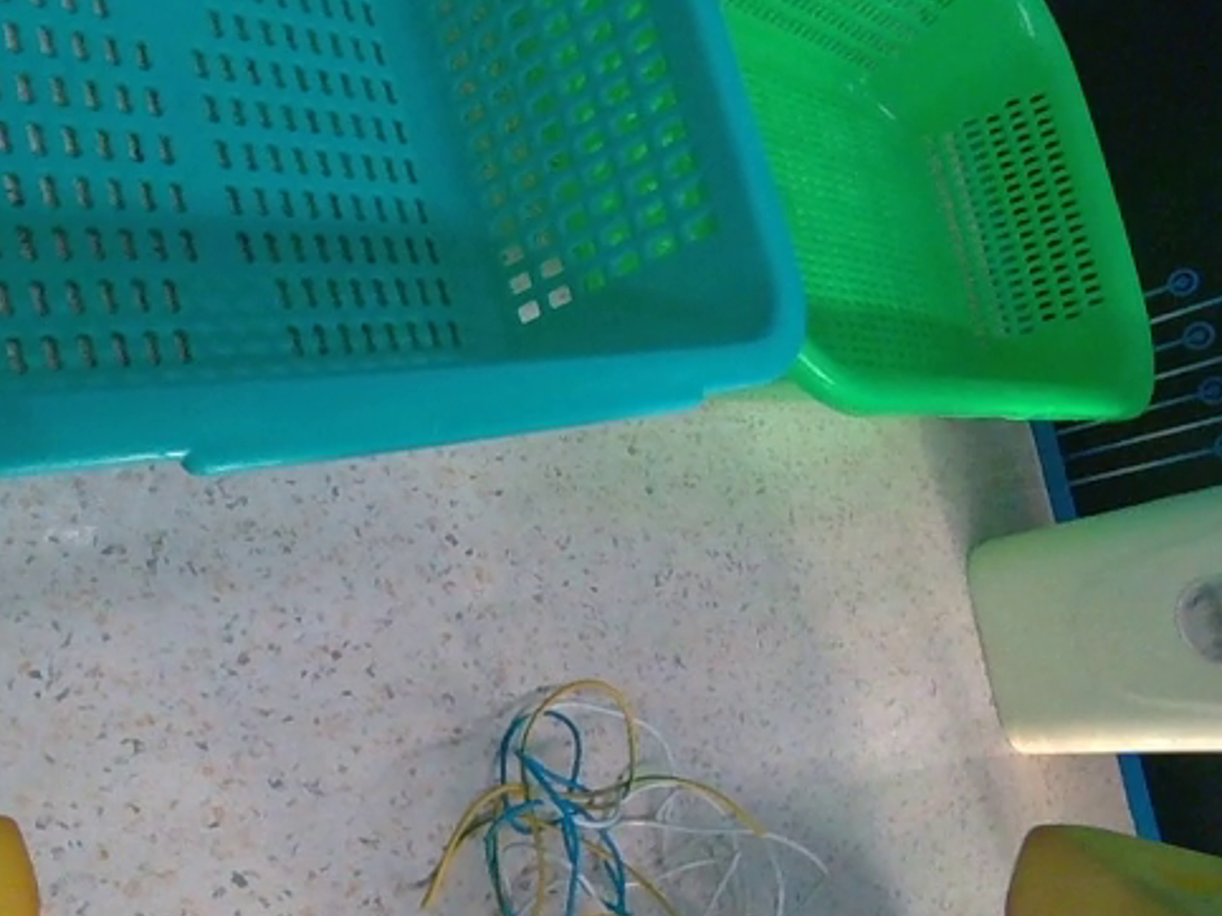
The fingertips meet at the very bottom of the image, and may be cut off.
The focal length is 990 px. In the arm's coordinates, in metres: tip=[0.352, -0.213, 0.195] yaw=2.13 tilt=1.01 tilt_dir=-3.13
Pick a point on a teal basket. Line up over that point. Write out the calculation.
Teal basket: pixel (218, 188)
Where the gripper would land: (13, 858)
Error right in the picture ≈ 0.024 m
Error up in the picture ≈ 0.191 m
Picture right, in the arm's axes = (cos(yaw), sin(yaw)) = (cos(2.13), sin(2.13)) = (-0.531, 0.848)
Picture up, in the arm's axes = (-sin(yaw), cos(yaw)) = (-0.848, -0.531)
Move = error right × picture right + error up × picture up = 0.024 × (-0.531, 0.848) + 0.191 × (-0.848, -0.531) = (-0.175, -0.081) m
Target = tip + move = (0.352, -0.213) + (-0.175, -0.081) = (0.177, -0.294) m
Distance to move = √((-0.175)² + (-0.081)²) = 0.193 m
Lined up to begin with (within 0.02 m)? 0.193 ≥ 0.02, so no
